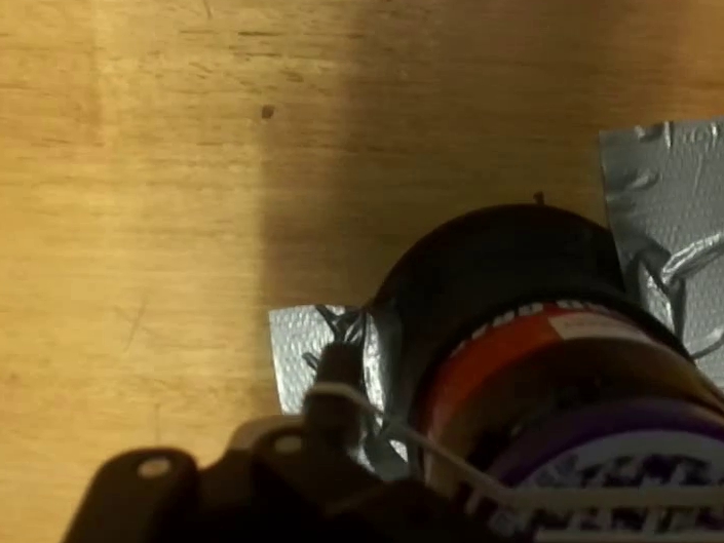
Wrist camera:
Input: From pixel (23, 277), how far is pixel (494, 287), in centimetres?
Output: Just about 15.7 cm.
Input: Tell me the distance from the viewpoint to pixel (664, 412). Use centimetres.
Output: 12.9 cm from the camera.
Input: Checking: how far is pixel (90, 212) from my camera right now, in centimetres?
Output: Depth: 25.2 cm.
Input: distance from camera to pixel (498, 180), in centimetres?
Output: 24.1 cm or so.
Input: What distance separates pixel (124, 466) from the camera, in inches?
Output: Roughly 4.3 in.
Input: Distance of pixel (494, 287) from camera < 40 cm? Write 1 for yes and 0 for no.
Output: 1
